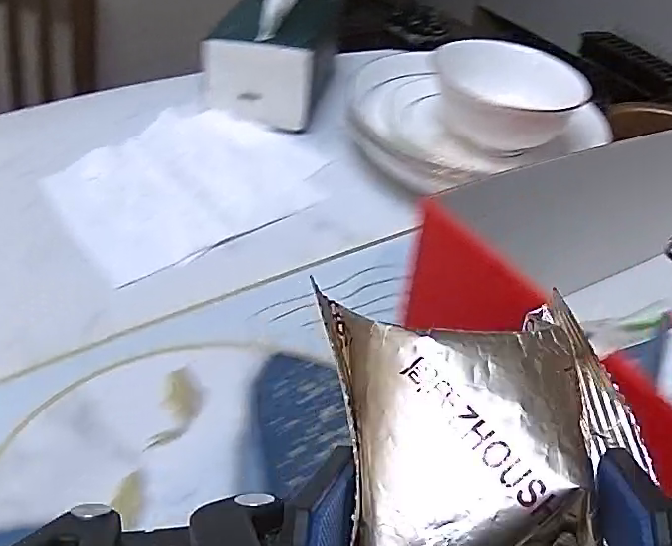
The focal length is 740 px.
viewer distance to pixel (392, 47) ... 270 cm
nearer of pixel (343, 74) and pixel (188, 167) ... pixel (188, 167)
viewer distance to pixel (650, 305) ... 46 cm
